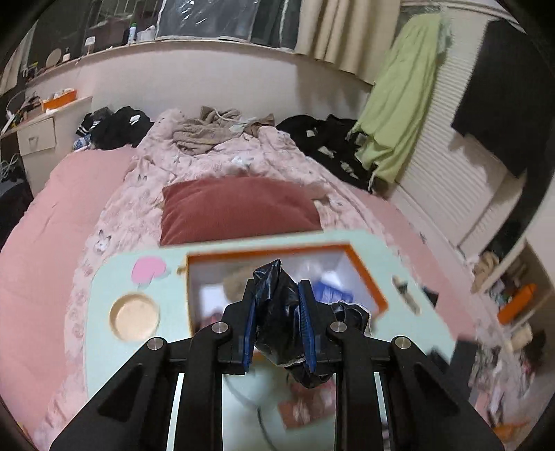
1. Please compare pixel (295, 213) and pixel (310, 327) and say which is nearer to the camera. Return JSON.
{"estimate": "pixel (310, 327)"}
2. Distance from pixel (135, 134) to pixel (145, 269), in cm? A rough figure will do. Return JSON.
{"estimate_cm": 98}
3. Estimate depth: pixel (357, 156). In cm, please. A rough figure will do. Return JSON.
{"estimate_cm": 108}
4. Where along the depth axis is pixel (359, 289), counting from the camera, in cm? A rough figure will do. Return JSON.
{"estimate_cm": 27}
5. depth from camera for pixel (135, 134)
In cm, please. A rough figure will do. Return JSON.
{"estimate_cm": 85}
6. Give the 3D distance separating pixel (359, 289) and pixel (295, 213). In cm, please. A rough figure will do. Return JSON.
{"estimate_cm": 20}
